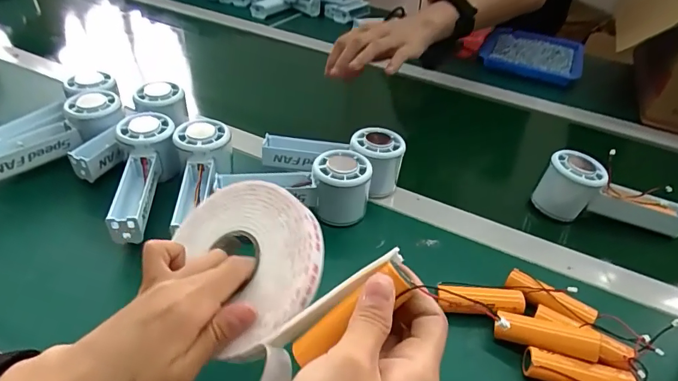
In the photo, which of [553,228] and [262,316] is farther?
[553,228]

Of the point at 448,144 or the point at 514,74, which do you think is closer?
the point at 514,74

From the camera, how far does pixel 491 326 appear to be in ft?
1.175

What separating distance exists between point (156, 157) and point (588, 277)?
446 millimetres

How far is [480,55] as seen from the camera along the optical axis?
2.499 ft

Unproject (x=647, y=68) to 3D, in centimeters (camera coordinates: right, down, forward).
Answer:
(54.3, -21.4, 76.2)

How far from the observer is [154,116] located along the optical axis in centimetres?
46.4

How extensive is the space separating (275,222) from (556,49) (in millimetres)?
802

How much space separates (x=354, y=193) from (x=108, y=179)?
267mm

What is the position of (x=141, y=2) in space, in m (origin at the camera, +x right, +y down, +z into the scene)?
(-0.439, -0.419, 0.966)

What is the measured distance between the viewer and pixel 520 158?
0.941 m

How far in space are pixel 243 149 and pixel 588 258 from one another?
0.393 meters

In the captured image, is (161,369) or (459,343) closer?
(161,369)

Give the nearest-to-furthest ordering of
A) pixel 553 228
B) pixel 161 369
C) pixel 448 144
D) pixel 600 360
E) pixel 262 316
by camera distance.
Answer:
pixel 161 369
pixel 262 316
pixel 600 360
pixel 553 228
pixel 448 144

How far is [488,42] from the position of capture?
0.811 m

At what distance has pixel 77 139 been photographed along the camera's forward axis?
47.1 cm

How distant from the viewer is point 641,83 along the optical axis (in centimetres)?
80.8

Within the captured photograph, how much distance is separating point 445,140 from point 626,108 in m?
0.364

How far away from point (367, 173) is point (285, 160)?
104mm

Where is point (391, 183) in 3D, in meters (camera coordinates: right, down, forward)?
(0.056, -0.008, 0.466)

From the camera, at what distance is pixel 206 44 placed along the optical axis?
36.27 inches

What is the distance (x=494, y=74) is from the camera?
0.778m

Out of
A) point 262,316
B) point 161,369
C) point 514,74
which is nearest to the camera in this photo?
point 161,369
